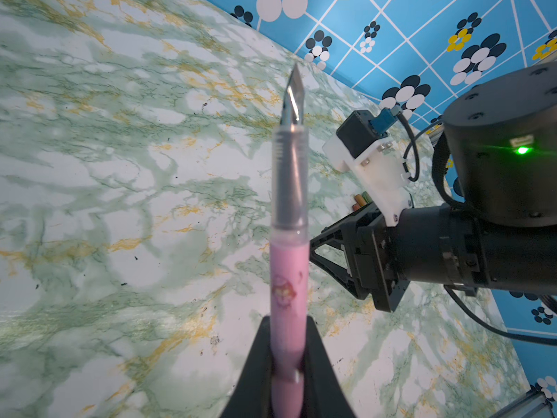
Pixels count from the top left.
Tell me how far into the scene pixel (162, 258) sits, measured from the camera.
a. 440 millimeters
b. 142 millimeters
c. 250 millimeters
c

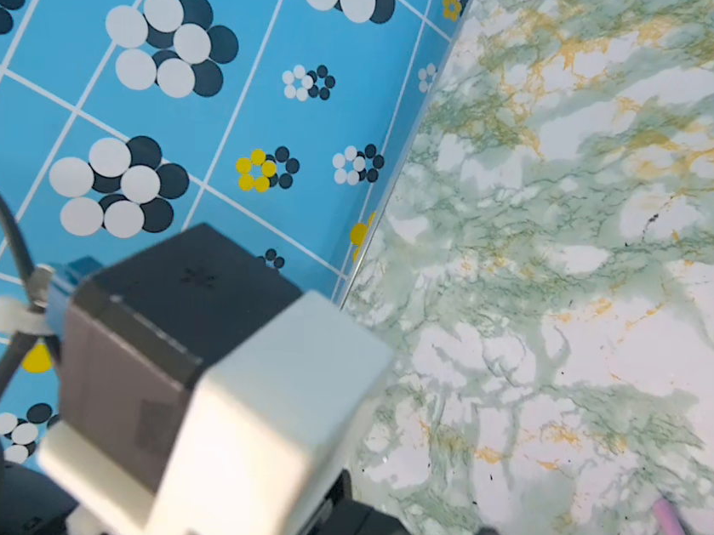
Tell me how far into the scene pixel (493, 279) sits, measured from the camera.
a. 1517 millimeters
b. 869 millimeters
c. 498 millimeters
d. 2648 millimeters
c

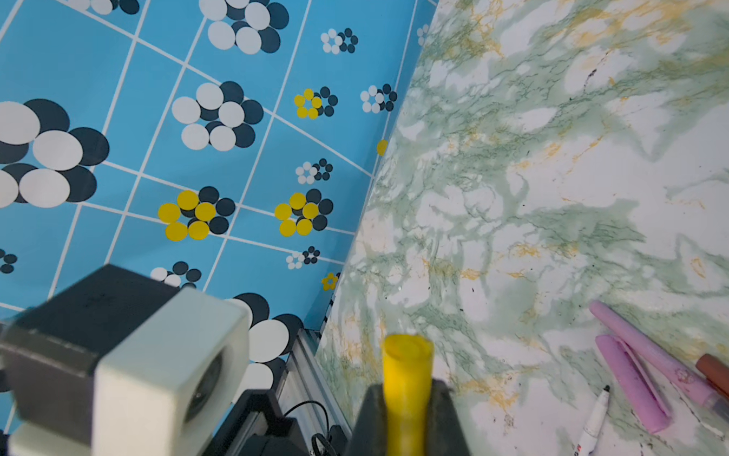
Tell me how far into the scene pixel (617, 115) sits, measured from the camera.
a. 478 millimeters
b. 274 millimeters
b

